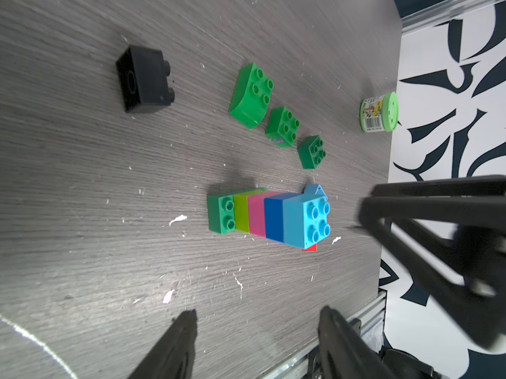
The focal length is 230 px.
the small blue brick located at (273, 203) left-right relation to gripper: right
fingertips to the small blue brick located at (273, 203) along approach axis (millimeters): 90
